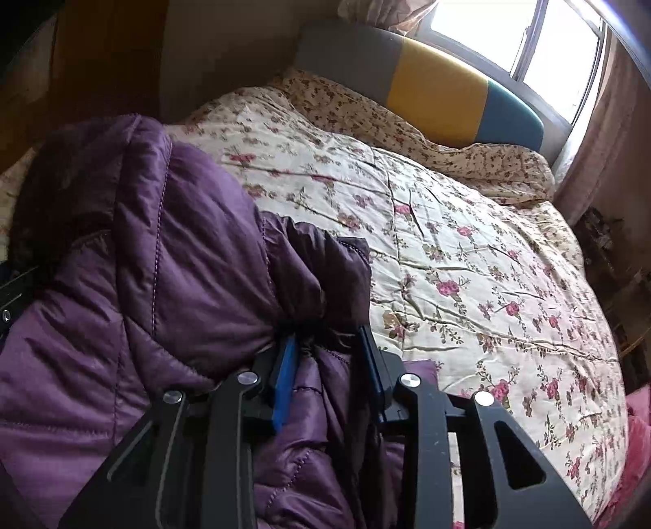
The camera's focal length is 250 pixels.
Query: Need to know if the point at column 390, row 146 is further from the camera than the point at column 159, row 321. Answer yes or no.
Result: Yes.
Query: Give a pixel on the padded headboard, and its distance along the optical axis in cm. Write 'n/a' for anything that's not in the picture.
Result: column 440, row 94, 67.7 cm
